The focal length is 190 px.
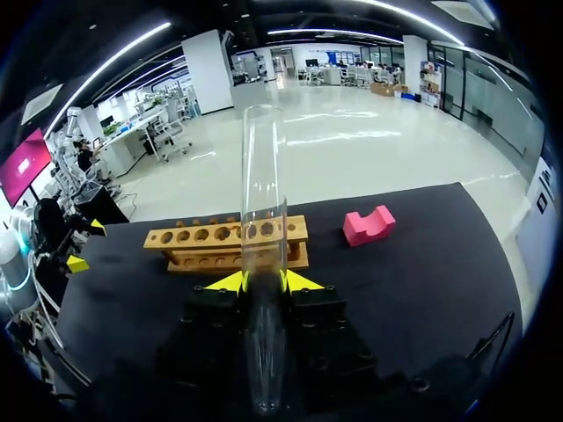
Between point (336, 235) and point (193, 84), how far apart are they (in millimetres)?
5401

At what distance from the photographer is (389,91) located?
4.087 metres

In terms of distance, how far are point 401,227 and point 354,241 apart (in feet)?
0.376

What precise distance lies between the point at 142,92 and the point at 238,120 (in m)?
2.860

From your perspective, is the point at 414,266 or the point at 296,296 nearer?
the point at 296,296

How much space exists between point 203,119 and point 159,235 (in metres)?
4.838

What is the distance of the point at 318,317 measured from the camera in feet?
0.220

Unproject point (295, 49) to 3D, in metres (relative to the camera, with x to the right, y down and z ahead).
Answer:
(0.906, -5.666, 4.969)

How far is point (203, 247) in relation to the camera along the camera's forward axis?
22.1 centimetres

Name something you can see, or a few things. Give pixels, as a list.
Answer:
- glass test tube (265, 176)

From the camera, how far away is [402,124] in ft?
8.407

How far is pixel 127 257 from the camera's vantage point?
318 millimetres

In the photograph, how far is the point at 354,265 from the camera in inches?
9.93

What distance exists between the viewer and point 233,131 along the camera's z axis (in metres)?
3.035

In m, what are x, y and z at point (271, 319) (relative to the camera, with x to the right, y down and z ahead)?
(0.001, 0.057, 0.080)

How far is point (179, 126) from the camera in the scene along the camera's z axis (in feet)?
8.581

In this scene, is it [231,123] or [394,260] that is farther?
[231,123]
